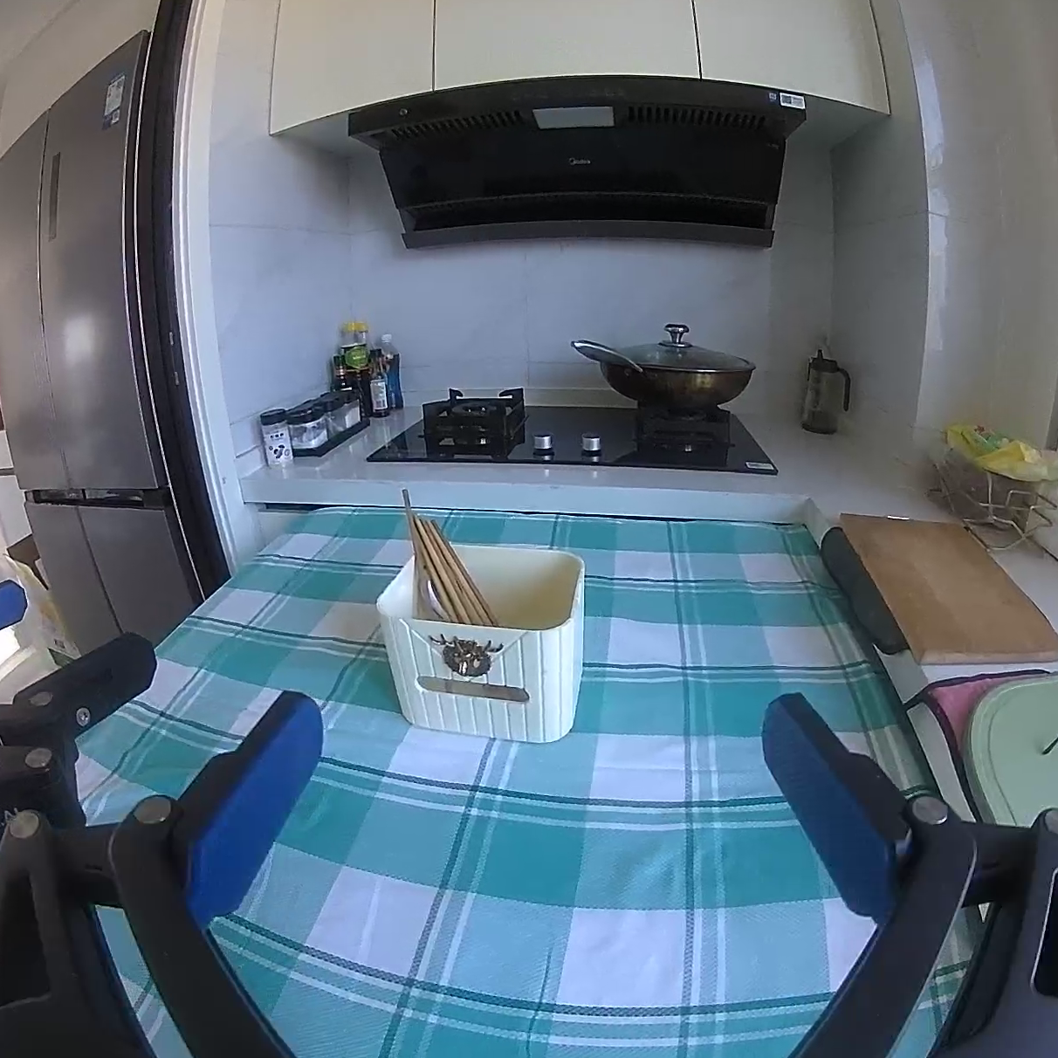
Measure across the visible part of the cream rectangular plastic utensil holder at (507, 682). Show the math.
Actual span ~ 16.1 cm
Opposite edges: (384, 638), (581, 647)
Apparent span = sqrt((581 - 384)**2 + (647 - 638)**2) = 197 px
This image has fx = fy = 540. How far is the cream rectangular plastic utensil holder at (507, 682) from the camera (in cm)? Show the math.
Depth = focal length * actual span / apparent span = 540 * 16.1 / 197 = 44.1 cm
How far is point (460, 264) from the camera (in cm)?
124.6
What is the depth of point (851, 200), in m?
0.898
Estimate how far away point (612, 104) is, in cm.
74.5
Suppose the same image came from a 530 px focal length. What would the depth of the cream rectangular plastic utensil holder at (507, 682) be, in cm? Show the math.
Depth = focal length * actual span / apparent span = 530 * 16.1 / 197 = 43.3 cm
